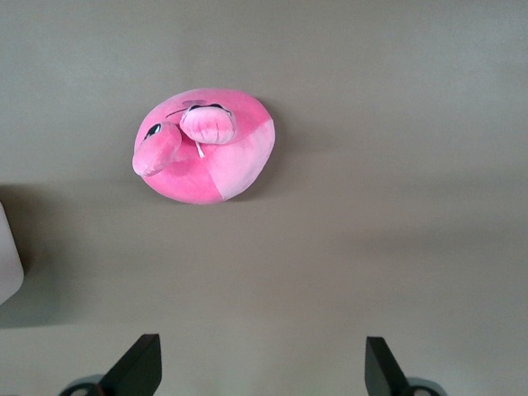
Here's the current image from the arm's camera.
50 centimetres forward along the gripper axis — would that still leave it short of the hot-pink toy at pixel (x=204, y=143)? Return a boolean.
false
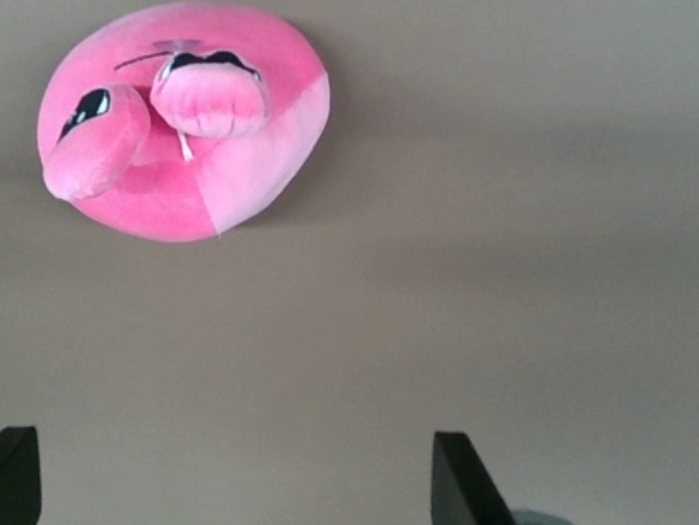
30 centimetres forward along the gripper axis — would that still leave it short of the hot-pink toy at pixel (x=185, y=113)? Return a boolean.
false
